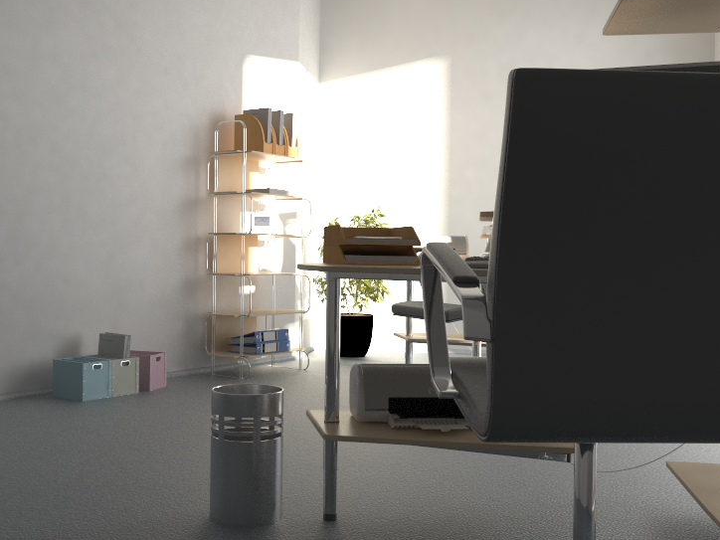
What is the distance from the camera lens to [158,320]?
5.25 m

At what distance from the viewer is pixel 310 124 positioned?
6784 millimetres

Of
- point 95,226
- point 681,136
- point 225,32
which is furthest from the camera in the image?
point 225,32

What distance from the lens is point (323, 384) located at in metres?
5.16

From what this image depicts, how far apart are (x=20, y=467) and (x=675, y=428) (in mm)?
2345

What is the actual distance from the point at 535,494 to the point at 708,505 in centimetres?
67

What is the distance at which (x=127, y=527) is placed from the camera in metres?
2.41

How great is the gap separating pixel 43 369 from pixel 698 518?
10.8 feet

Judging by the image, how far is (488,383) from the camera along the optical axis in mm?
1448

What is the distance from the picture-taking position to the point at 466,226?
6.95m

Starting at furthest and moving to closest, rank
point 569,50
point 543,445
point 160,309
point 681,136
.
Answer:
point 569,50, point 160,309, point 543,445, point 681,136

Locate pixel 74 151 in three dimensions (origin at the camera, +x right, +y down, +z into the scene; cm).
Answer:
(-155, -64, 471)

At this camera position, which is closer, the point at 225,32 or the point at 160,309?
the point at 160,309

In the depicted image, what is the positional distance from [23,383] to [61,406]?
0.39m

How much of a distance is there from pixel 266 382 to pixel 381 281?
6.82 ft

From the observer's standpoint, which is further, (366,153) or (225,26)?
(366,153)

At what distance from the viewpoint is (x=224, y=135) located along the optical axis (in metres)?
5.68

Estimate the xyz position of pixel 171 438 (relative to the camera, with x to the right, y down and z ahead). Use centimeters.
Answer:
(-77, 69, 358)

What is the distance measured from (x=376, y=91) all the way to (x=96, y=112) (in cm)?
277

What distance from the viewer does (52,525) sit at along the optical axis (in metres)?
2.41

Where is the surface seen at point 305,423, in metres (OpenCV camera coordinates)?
(-0.24, 0.69, 3.96)

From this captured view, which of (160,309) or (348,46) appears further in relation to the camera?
(348,46)

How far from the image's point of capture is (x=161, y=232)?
17.2ft
